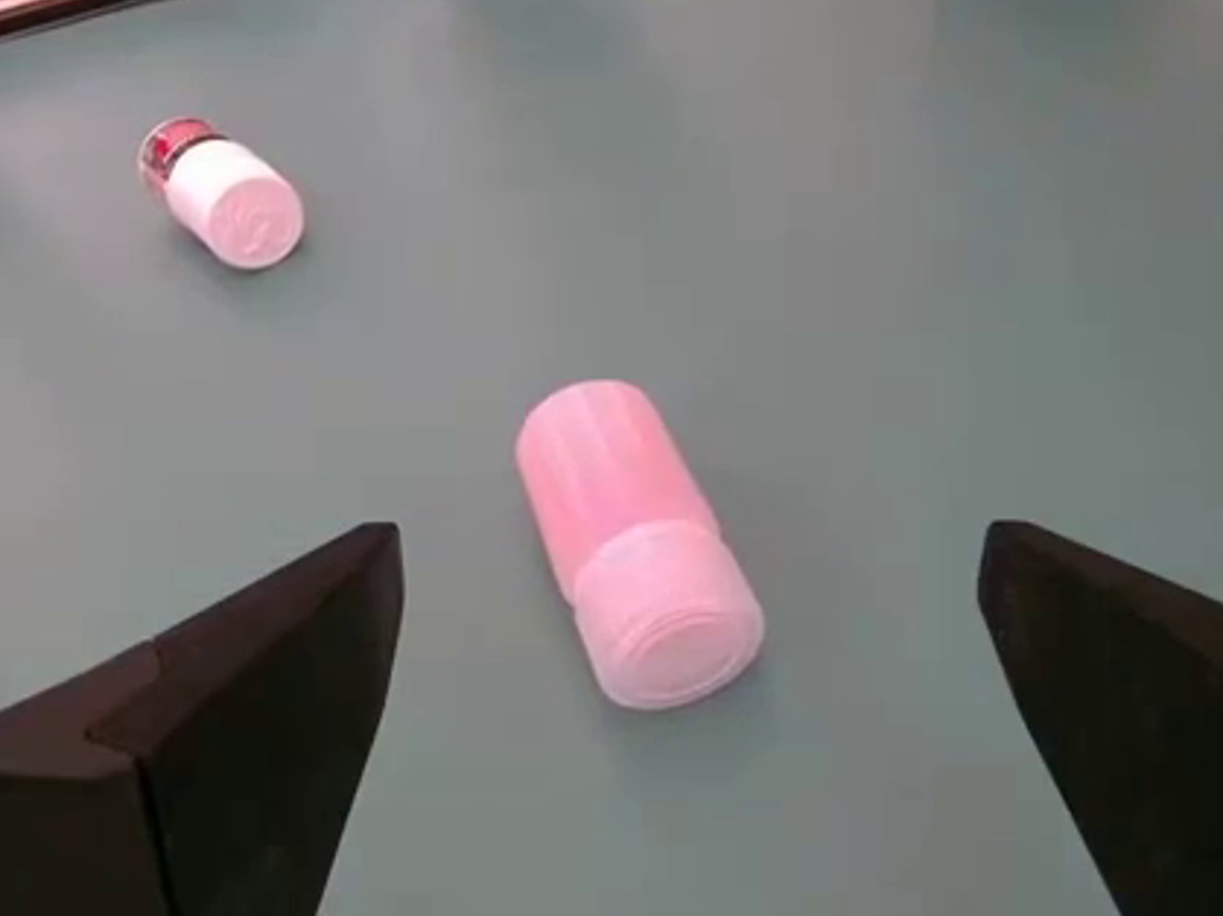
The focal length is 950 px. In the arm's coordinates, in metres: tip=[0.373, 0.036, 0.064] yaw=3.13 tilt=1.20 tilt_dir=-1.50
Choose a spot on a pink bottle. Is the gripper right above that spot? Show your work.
Pink bottle: at (669, 619)
Spot straight below the gripper: (761, 834)
Error right in the picture ≈ -0.009 m
Error up in the picture ≈ 0.026 m
Picture right, in the arm's axes = (cos(yaw), sin(yaw)) = (cos(3.13), sin(3.13)) = (-1.000, 0.012)
Picture up, in the arm's axes = (-sin(yaw), cos(yaw)) = (-0.012, -1.000)
Move = error right × picture right + error up × picture up = -0.009 × (-1.000, 0.012) + 0.026 × (-0.012, -1.000) = (0.009, -0.026) m
Target = tip + move = (0.373, 0.036) + (0.009, -0.026) = (0.382, 0.010) m
Distance to move = √(0.009² + (-0.026)²) = 0.028 m
Lined up (within 0.02 m)? 0.028 ≥ 0.02, so no
